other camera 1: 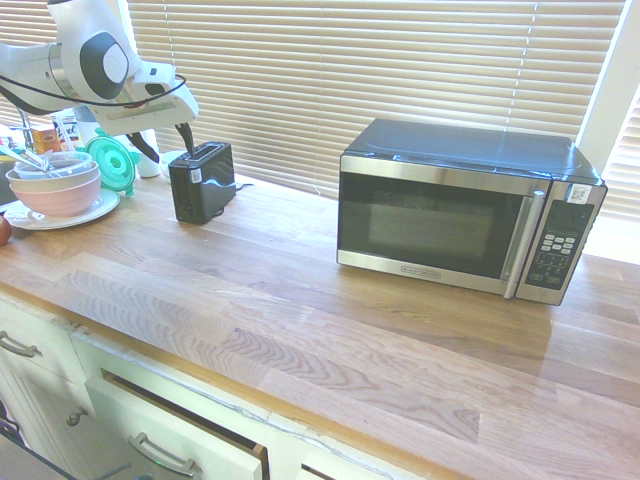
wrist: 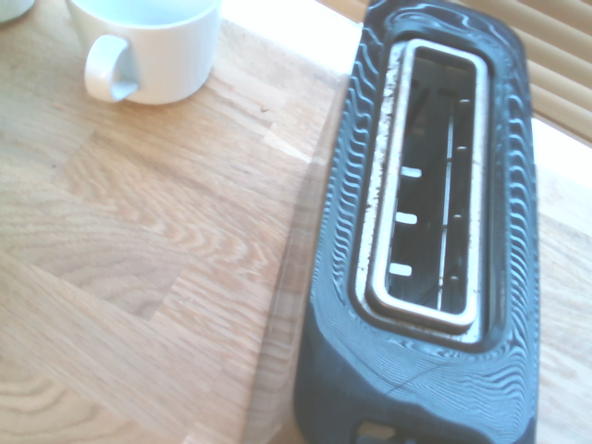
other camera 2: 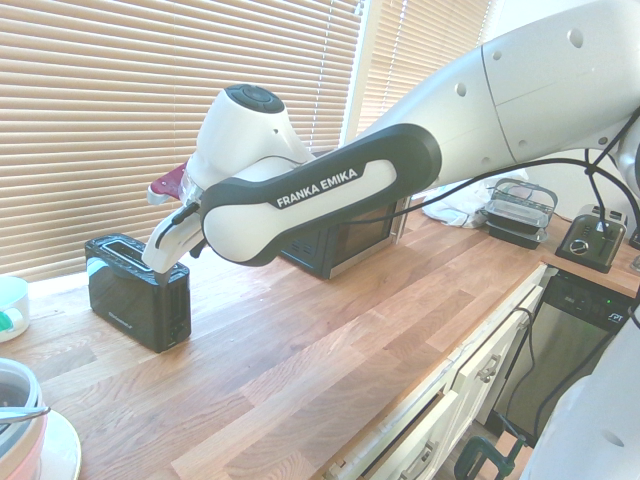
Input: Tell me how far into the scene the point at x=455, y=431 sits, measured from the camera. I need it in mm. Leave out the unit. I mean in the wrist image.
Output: 169
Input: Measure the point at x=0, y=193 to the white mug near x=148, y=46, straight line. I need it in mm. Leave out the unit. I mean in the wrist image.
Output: 123
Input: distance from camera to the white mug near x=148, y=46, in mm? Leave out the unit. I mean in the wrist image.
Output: 326
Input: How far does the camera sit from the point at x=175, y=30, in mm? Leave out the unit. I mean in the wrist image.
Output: 323
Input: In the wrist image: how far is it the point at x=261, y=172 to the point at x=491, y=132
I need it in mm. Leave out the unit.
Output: 175
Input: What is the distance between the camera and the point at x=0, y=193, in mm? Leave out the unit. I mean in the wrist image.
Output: 334
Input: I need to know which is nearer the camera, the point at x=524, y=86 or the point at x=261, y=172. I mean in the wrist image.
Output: point at x=524, y=86
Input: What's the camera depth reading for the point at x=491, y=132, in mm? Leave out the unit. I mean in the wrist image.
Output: 230
